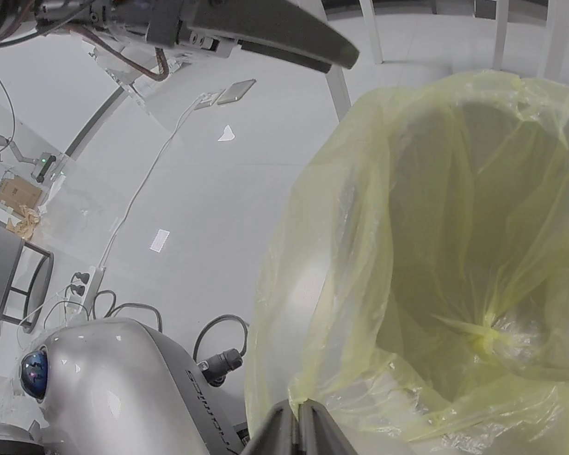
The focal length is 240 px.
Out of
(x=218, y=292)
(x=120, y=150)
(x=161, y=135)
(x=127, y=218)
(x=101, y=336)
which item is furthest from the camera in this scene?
(x=120, y=150)

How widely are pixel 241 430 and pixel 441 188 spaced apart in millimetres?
258

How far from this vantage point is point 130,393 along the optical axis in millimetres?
117

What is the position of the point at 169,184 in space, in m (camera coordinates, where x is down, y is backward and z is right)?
(-0.142, -0.713, -0.352)

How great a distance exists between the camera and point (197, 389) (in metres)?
0.15

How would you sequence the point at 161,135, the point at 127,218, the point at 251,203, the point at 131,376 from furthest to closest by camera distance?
the point at 161,135 → the point at 127,218 → the point at 251,203 → the point at 131,376

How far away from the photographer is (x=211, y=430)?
0.12 m

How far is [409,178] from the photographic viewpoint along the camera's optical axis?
14.5 cm

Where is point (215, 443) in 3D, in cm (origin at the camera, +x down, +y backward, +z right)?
(13.5, -11.1, -4.7)

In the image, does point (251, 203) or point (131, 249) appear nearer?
point (251, 203)

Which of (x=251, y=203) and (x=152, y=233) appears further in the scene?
(x=152, y=233)

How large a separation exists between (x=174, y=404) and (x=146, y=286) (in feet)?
1.58

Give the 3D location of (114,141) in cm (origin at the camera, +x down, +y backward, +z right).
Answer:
(-62.4, -142.5, -113.1)

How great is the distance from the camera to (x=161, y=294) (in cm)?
48.4

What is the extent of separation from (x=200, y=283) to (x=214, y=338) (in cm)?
11.9

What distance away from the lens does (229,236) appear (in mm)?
482

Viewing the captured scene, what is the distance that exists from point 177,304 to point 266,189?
299mm

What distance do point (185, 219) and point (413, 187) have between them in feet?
1.78

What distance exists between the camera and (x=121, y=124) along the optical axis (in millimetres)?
1622

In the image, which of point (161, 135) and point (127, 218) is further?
point (161, 135)

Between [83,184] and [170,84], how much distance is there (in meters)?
0.88

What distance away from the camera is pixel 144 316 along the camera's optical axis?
1.561 ft

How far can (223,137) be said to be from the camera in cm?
71.9
